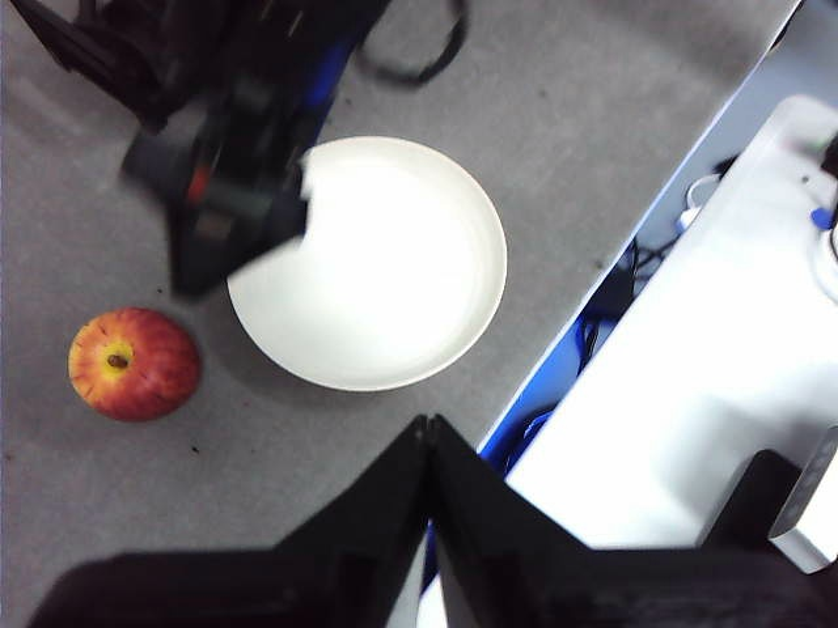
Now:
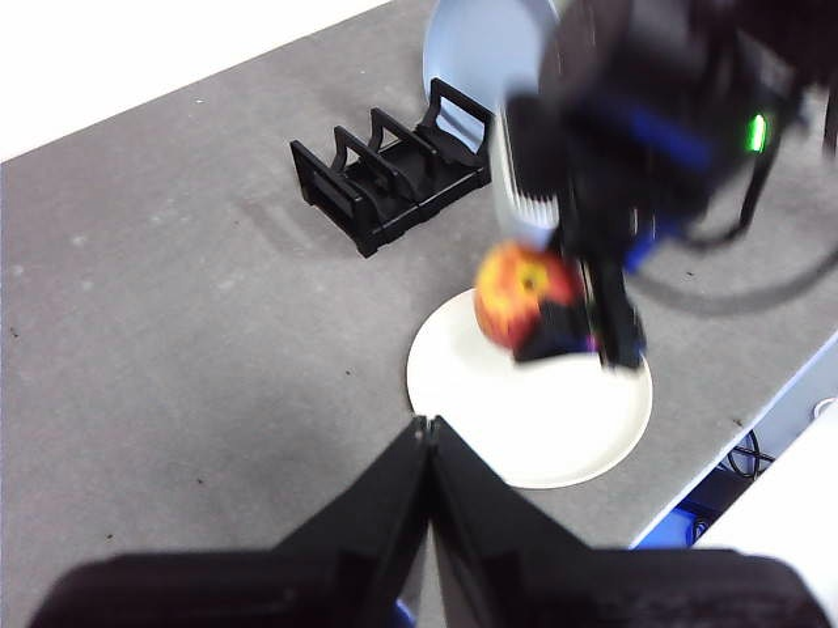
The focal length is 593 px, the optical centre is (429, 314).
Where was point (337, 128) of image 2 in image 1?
out of view
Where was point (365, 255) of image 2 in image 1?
[153, 132]
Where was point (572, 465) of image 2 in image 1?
[431, 349]
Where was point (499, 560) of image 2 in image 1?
on the gripper
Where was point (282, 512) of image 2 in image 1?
[115, 470]
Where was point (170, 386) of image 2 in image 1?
out of view
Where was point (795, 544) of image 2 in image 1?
[658, 385]
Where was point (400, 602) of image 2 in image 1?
on the gripper
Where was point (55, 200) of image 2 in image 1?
out of view
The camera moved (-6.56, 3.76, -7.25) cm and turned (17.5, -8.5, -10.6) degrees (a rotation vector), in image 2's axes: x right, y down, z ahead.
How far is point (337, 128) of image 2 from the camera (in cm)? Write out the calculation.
Match in image 1: out of view, so can't triangulate
Estimated depth ≈ 62.2 cm
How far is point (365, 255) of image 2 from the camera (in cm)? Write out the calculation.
Match in image 1: (153, 132)
Lens distortion: small
Without the rotation = (153, 132) rotated by (-17.5, 8.5, 10.6) degrees = (283, 287)
Shift in x = 283 - 365 = -82 px
Pixels from centre = 283 - 429 = -146 px
Depth = (focal length * move right - pixels from centre * move ahead) / shift = (593 * (-6.56) - (-146) * (-7.25)) / (-82) = (-3890.08 - 1058.5) / (-82) = -4948.58 / (-82) = 60.3 cm
